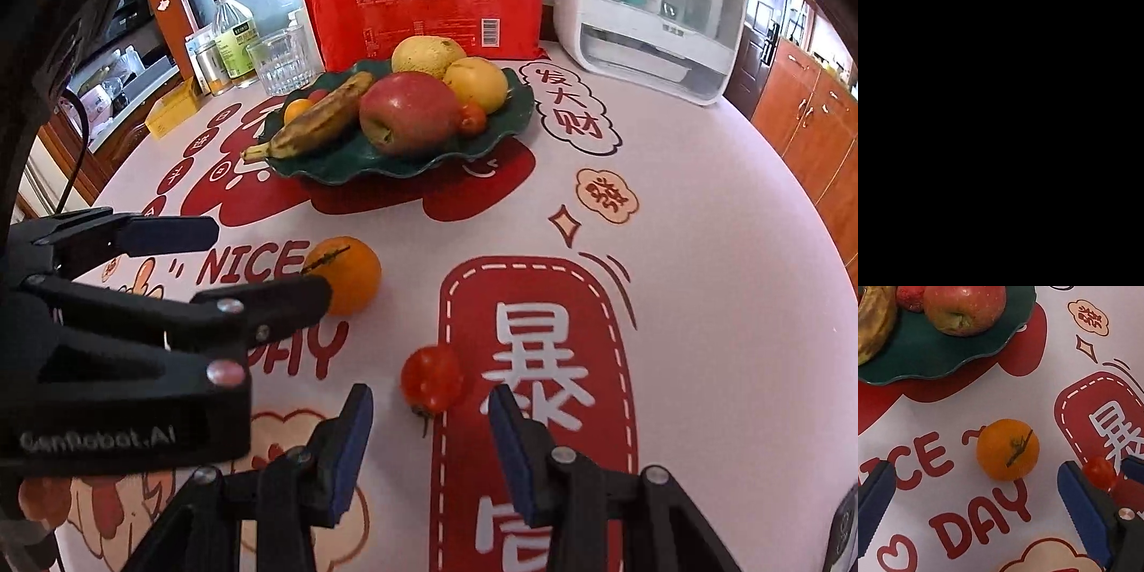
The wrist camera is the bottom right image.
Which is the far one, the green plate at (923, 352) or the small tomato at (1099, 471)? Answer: the green plate
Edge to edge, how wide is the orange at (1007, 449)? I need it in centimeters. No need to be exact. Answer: 4 cm
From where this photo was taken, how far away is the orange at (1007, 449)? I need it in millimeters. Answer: 132 mm
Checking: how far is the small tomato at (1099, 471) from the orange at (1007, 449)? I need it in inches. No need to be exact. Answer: 3 in
